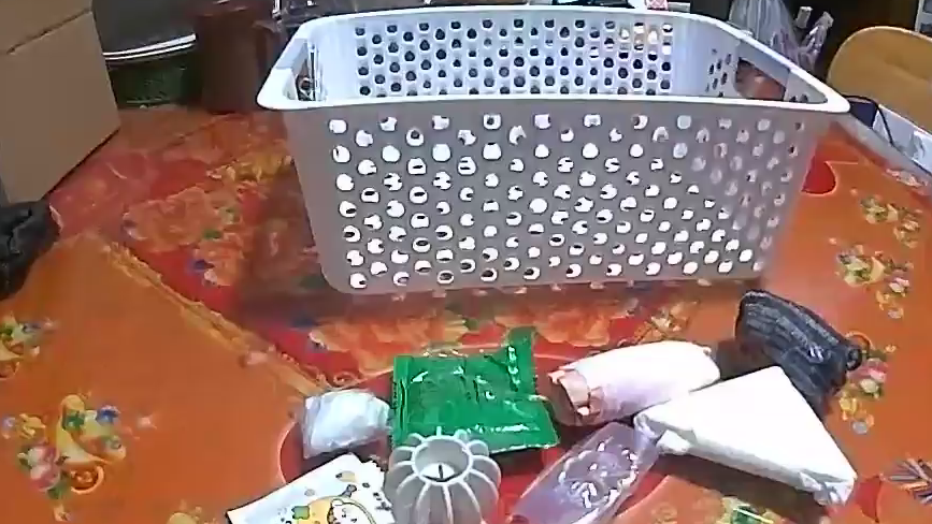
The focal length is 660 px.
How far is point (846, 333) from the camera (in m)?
0.331
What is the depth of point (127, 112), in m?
0.683
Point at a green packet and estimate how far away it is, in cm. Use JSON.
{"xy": [469, 397], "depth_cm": 29.4}
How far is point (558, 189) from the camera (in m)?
0.310
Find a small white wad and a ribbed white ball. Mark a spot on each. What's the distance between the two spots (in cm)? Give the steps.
Small white wad: pixel (343, 419), depth ≈ 27.5 cm
Ribbed white ball: pixel (445, 481), depth ≈ 23.5 cm
Difference in the image plane ≈ 4.5 cm
Depth difference = 27.5 - 23.5 = 4.0 cm
Distance = √(difference in the image plane² + depth difference²) = √(4.5² + 4.0²) = 6.0 cm
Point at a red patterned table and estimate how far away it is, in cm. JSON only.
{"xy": [20, 363], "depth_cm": 35.1}
